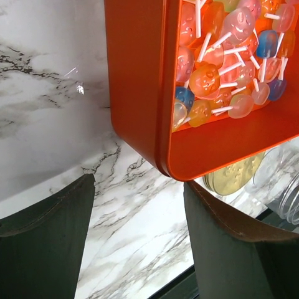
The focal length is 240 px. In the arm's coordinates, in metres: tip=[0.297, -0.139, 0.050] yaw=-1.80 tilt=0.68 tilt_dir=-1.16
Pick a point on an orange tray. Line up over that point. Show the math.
Orange tray: pixel (134, 74)
Where the gripper would land: (111, 158)
Offset right in the picture ≈ 0.001 m
Offset up in the picture ≈ 0.064 m
Picture right, in the arm's axes = (cos(yaw), sin(yaw)) = (cos(-1.80), sin(-1.80)) = (-0.227, -0.974)
Picture up, in the arm's axes = (-sin(yaw), cos(yaw)) = (0.974, -0.227)
Move = offset right · picture right + offset up · picture up = 0.001 · (-0.227, -0.974) + 0.064 · (0.974, -0.227) = (0.062, -0.016) m
New position = tip + move = (0.297, -0.139) + (0.062, -0.016) = (0.359, -0.155) m
Distance to move = √(0.062² + (-0.016)²) = 0.064 m
Lined up before moving (within 0.02 m)? 0.064 ≥ 0.02, so no
